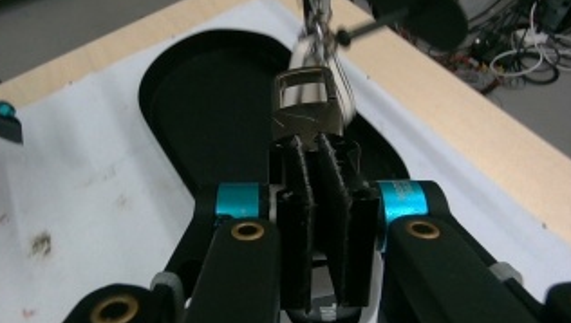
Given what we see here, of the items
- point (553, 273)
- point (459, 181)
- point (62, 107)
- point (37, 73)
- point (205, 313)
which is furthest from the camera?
point (37, 73)

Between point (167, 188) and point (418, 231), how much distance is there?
299 mm

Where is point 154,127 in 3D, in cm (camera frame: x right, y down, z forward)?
(-12.6, -3.3, 37.1)

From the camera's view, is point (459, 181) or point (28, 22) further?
point (28, 22)

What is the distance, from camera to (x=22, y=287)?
30.2cm

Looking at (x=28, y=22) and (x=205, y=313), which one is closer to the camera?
(x=205, y=313)

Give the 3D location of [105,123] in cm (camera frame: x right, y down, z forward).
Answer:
(-18.3, -3.9, 39.1)

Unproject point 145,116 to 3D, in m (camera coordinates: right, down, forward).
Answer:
(-0.132, -0.043, 0.364)

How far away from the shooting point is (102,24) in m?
1.509

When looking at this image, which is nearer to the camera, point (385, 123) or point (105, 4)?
point (385, 123)

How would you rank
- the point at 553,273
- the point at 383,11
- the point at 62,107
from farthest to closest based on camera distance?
1. the point at 62,107
2. the point at 553,273
3. the point at 383,11

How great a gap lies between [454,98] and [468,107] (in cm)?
1.7

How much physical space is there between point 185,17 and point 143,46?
7.0 centimetres

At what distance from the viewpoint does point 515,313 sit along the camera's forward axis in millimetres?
53

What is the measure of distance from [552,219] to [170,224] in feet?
1.018

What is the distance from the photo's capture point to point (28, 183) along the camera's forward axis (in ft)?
1.171

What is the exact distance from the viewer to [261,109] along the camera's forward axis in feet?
1.259

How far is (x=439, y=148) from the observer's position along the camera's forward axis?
348 mm

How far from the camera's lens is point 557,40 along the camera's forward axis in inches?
50.39

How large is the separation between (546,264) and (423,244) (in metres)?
0.281

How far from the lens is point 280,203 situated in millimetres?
82

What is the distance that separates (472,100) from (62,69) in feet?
1.537

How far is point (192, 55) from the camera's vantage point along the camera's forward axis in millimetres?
423
